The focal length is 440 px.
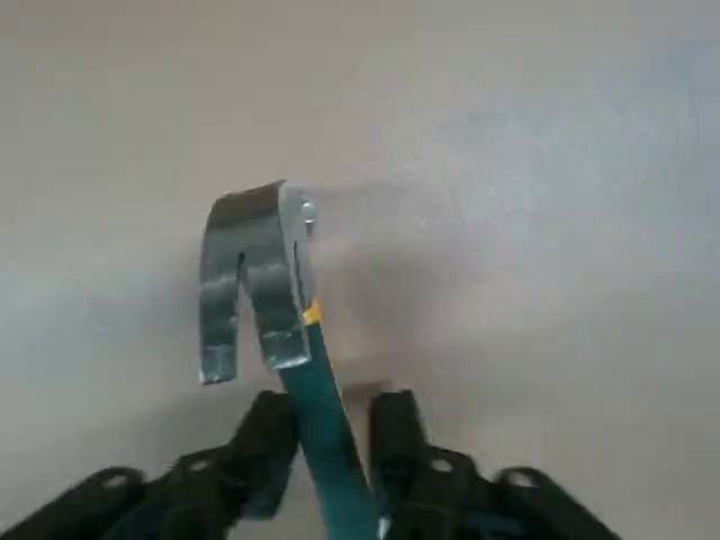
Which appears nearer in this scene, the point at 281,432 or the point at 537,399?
the point at 281,432

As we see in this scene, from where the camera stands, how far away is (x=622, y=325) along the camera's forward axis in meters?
0.186

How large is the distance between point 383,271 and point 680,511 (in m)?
0.167

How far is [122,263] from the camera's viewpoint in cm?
19.0

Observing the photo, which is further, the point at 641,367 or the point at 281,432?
the point at 641,367

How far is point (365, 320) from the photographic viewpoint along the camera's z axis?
188 mm

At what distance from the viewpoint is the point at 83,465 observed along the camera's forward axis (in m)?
0.194

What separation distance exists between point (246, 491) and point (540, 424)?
0.453ft

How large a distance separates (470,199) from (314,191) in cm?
6.7

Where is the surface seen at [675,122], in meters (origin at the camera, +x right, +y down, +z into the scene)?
(0.132, -0.065, 0.182)

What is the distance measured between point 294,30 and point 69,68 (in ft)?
0.325

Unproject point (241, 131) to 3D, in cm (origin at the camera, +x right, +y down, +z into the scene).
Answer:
(-5.2, -6.2, 18.6)

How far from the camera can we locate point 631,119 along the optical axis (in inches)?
7.18

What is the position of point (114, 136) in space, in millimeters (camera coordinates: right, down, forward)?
(-108, -60, 187)

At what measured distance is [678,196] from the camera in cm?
18.4

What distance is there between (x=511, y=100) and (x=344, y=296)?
0.358 ft

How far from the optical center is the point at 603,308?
0.611 ft

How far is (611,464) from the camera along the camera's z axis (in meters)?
0.189

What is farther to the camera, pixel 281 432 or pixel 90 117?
pixel 90 117

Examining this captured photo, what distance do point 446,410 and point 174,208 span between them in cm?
14.7

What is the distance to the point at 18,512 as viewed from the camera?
19.6 cm
